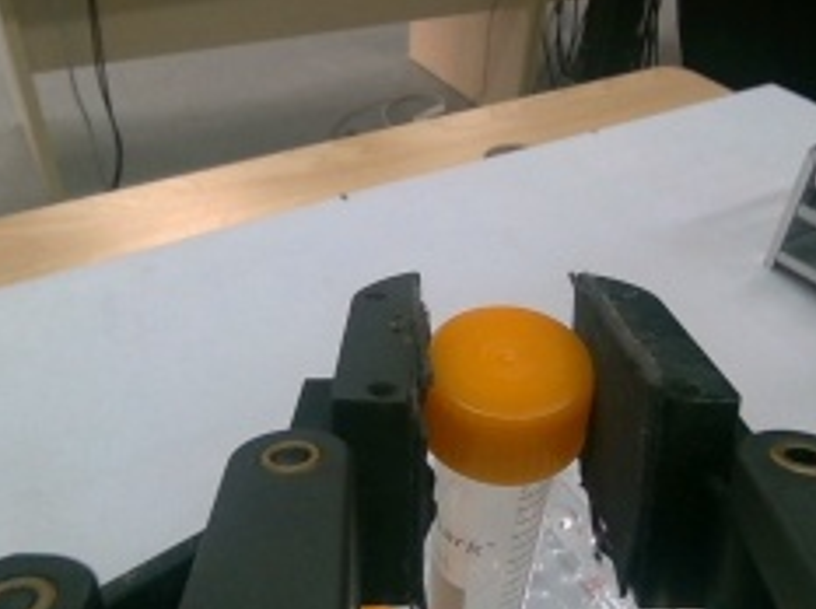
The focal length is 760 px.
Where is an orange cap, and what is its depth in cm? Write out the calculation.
Position in the image: (509, 362)
Opposite edges: (509, 309), (509, 484)
Span in the image = 484 - 309 = 175 px
True span ≈ 2.3 cm
Depth = focal length * true span / span in the image = 760 * 2.3 / 175 = 10.0 cm
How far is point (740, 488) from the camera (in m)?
0.073
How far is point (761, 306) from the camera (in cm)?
39.4
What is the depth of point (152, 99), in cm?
211.0
